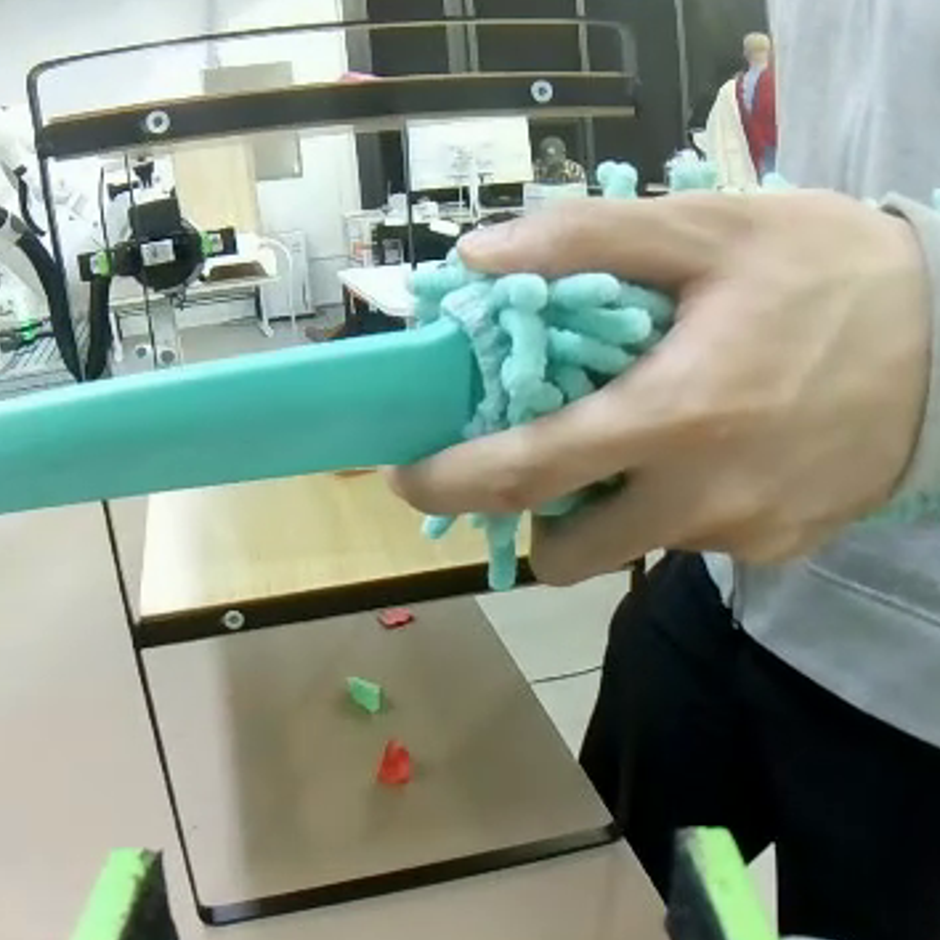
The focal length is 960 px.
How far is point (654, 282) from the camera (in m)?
0.207
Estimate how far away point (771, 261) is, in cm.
19.7
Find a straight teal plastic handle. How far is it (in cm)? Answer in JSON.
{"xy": [362, 402], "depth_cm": 21.6}
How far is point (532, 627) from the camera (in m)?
2.310
